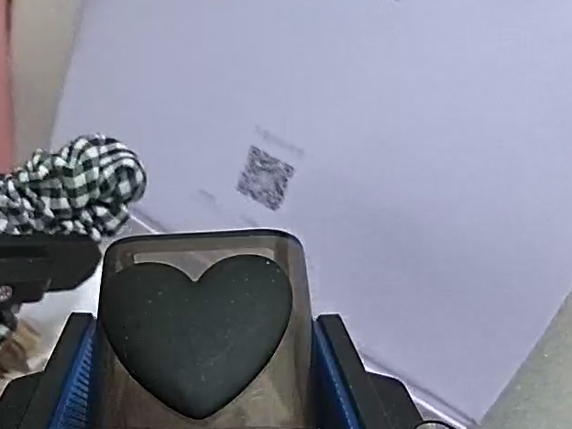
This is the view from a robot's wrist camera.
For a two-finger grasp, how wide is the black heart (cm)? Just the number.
3.2
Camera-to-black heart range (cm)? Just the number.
9.7
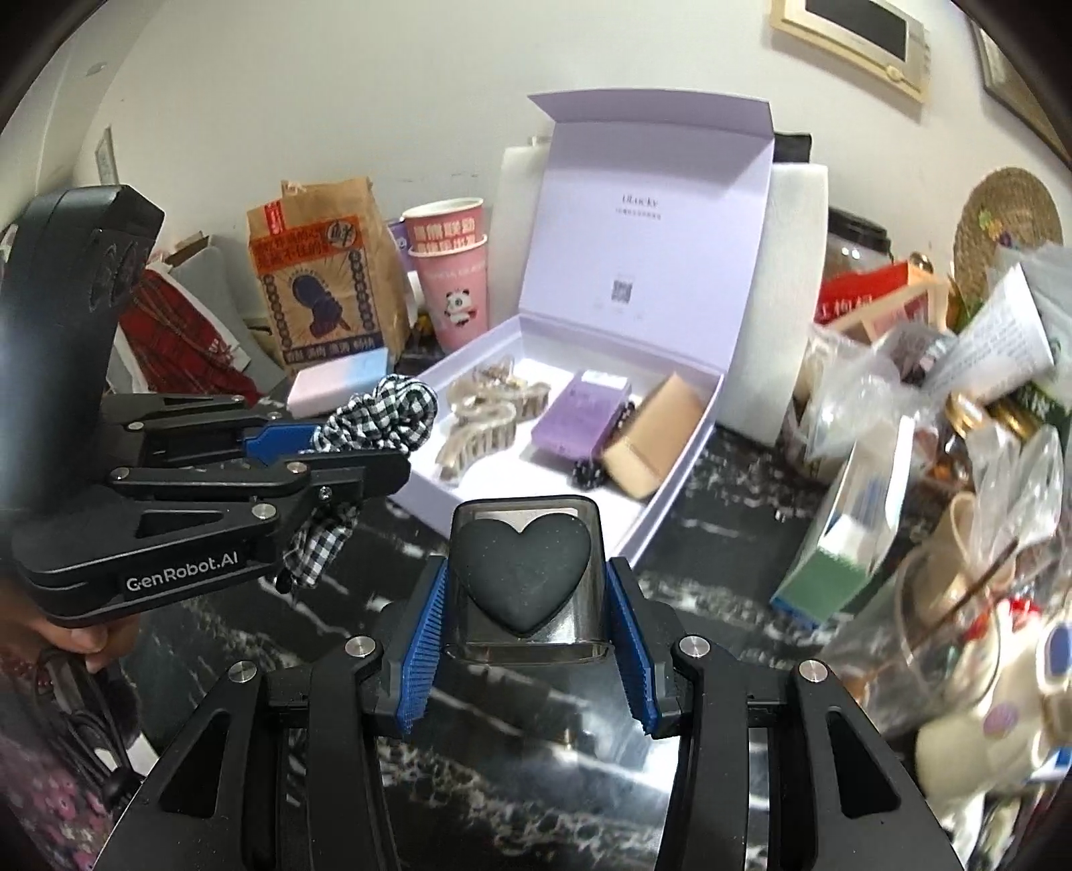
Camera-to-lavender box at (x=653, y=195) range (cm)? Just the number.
30.4
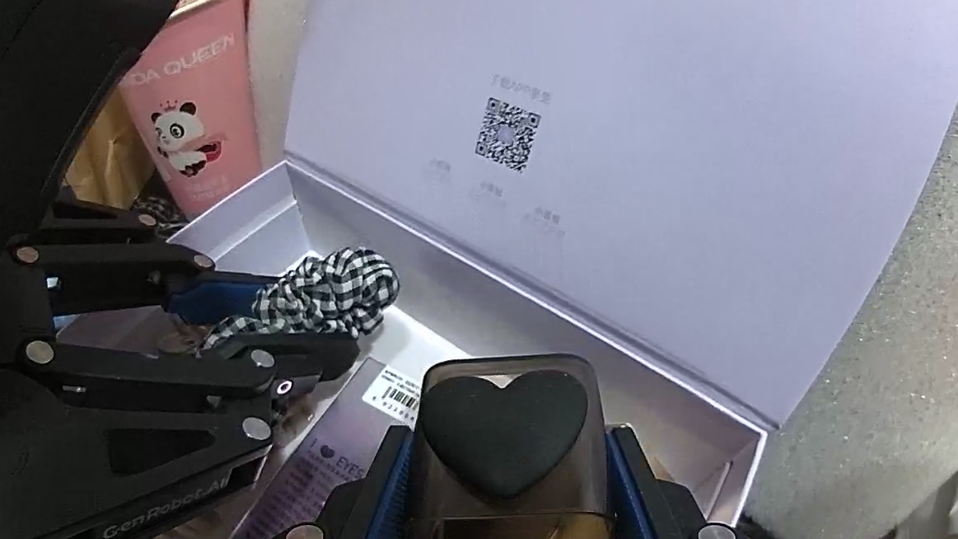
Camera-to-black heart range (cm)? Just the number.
9.8
